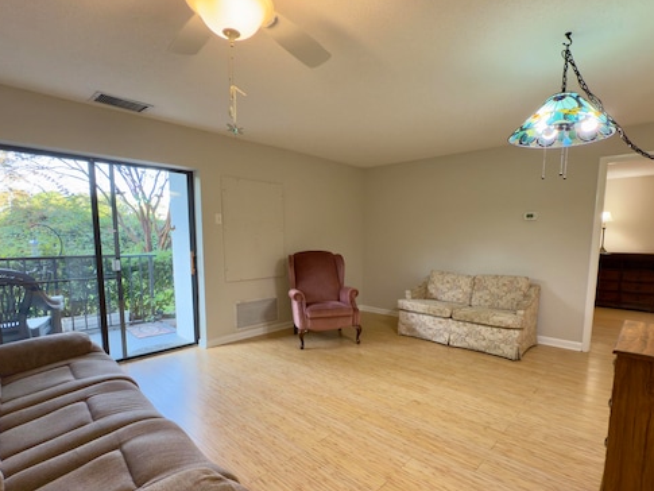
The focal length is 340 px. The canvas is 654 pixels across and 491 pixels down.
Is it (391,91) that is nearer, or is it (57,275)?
(391,91)

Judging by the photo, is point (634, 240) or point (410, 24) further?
point (634, 240)

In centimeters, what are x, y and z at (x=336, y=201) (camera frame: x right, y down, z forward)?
(17, -63, 535)

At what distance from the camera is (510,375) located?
9.75 feet

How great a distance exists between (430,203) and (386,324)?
187 centimetres

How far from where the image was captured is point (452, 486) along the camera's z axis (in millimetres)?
1634

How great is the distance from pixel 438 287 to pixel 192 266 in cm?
310

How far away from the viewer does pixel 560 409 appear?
2.34m

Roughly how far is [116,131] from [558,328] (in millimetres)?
5011

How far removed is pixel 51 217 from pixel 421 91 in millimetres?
3328

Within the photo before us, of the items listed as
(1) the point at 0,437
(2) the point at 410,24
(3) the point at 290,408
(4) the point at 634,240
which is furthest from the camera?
(4) the point at 634,240

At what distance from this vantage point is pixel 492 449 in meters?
1.91

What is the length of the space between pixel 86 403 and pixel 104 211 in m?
2.39

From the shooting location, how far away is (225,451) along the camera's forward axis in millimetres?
1991

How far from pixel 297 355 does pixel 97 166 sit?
264 centimetres

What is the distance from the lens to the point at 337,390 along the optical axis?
9.03 feet

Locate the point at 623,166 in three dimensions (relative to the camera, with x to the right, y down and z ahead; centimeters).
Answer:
(443, -115, 498)

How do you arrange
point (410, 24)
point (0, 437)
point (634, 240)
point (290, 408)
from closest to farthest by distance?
point (0, 437), point (410, 24), point (290, 408), point (634, 240)

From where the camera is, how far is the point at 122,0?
1847mm

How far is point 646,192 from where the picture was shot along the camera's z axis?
5.80 meters

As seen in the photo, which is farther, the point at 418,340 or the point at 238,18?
the point at 418,340

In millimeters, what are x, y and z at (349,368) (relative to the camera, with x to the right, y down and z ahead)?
(233, 1206, 3223)

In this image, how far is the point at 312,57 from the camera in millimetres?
1811
